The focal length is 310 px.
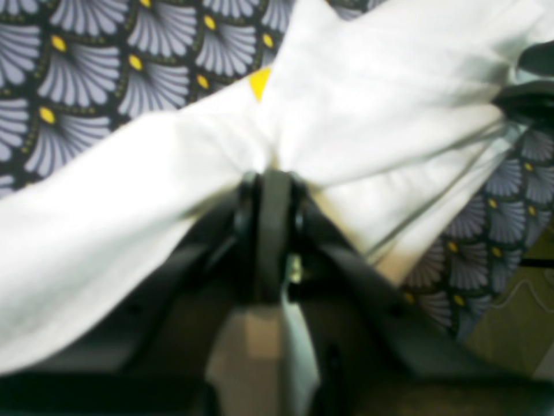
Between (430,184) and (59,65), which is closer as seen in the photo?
(59,65)

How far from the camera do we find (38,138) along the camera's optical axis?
0.114 m

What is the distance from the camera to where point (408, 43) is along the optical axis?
0.443 feet

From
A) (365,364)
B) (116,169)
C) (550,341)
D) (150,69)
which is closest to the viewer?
(365,364)

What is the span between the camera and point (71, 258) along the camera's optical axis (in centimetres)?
10.2

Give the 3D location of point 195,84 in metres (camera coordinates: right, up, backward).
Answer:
(-0.036, 0.054, -0.136)

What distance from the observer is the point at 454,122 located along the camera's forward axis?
14.1 cm

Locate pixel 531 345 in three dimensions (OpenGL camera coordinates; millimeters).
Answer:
(1008, -544, -1261)

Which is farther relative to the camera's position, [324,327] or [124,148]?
[124,148]

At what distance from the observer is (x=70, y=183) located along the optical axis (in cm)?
10.7

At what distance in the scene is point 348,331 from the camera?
0.070 metres

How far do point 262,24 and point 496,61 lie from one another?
11.4 cm

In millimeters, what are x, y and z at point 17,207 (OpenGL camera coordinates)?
(-89, 0, -103)

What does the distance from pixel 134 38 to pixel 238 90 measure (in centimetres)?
4.8

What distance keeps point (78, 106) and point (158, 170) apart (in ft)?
0.147

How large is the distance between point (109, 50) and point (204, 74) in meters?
0.039

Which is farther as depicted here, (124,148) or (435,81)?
(435,81)

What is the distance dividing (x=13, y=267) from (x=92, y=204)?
0.099 feet

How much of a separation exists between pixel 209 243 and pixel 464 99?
0.132 meters

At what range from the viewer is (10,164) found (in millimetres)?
110

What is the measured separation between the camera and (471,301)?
0.557 feet

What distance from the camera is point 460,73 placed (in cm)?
14.2

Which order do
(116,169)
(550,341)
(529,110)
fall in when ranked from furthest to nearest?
(550,341) → (529,110) → (116,169)
